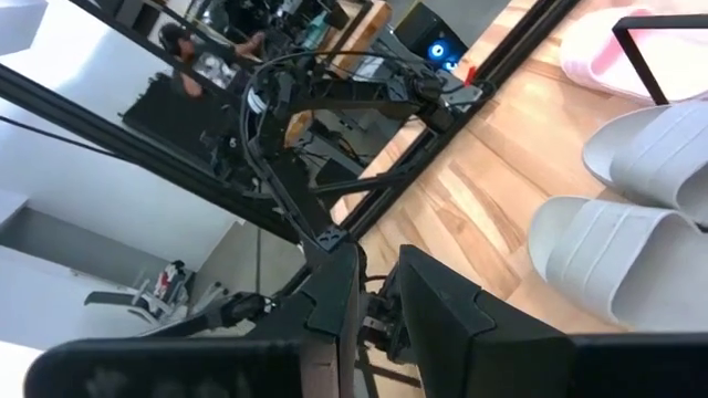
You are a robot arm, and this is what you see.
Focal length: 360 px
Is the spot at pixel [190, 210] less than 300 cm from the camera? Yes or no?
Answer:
No.
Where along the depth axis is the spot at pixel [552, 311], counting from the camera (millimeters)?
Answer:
366 mm.
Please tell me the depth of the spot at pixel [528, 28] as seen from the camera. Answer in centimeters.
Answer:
65.7 cm.
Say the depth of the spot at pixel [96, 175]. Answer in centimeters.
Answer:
381.5 cm.
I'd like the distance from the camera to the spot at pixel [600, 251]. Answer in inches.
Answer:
11.4 in.
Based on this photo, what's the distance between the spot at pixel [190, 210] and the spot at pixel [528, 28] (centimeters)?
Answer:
421.9 cm.
